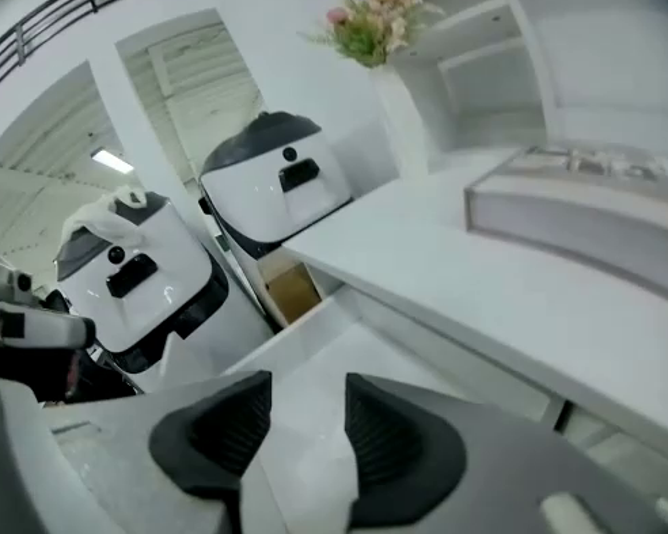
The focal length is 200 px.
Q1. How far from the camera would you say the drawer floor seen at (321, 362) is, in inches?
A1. 14.0 inches, roughly.

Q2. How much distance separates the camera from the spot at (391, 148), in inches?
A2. Its depth is about 14.4 inches.

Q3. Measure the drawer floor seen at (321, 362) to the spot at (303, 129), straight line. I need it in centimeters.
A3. Straight line: 77.7 centimeters.

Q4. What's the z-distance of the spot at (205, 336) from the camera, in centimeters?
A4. Around 63.5 centimeters.

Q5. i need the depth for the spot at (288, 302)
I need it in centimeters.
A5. About 48.4 centimeters.

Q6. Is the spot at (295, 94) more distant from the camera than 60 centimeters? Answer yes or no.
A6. Yes.

